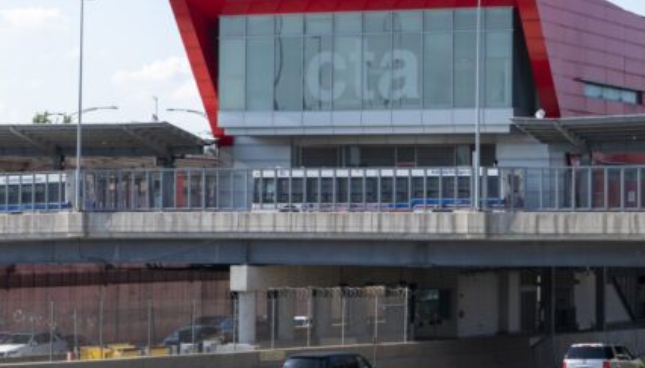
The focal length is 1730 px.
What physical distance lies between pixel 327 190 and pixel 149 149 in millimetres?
13626

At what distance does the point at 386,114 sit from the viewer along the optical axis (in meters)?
77.8

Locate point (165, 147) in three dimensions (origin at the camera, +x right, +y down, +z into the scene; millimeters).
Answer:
(-7053, -1638, 78150)

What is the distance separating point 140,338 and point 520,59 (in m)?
31.5

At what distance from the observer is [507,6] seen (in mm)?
74977

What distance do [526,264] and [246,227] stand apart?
10.0 metres

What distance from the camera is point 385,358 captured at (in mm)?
55801

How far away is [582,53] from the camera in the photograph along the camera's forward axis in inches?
3086

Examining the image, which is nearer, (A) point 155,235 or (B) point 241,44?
(A) point 155,235

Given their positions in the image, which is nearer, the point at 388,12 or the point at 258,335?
the point at 258,335

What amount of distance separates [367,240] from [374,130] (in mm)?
18865

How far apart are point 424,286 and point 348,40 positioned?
12.0 meters

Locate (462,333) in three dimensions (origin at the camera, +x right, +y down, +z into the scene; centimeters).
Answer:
(609, 651, 7541)

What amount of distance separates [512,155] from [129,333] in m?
31.2

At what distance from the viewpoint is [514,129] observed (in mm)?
76053

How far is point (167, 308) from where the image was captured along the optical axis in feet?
171

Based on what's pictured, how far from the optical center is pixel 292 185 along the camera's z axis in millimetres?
67253

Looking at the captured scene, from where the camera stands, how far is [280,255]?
62232 millimetres

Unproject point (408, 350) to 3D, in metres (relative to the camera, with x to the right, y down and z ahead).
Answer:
(2.83, 5.51, 57.44)

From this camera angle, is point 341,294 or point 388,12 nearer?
point 341,294

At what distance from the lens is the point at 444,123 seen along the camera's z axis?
76.6m
